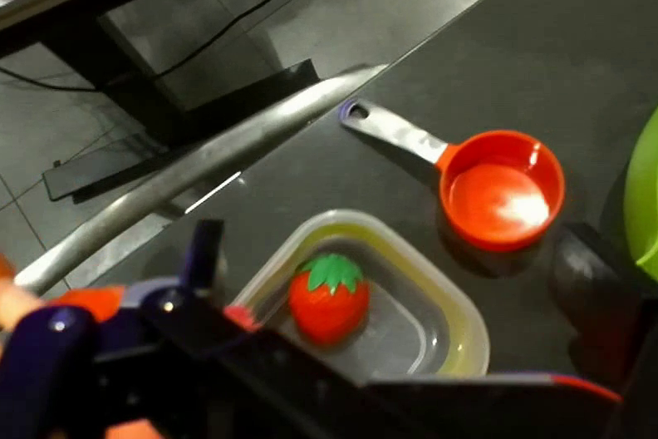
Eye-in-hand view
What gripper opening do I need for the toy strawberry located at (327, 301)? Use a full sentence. In reality, the toy strawberry located at (327, 301) is 4.4 centimeters wide.
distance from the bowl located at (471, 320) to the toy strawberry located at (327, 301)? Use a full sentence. The Euclidean distance from the bowl located at (471, 320) to the toy strawberry located at (327, 301) measures 7.1 centimeters.
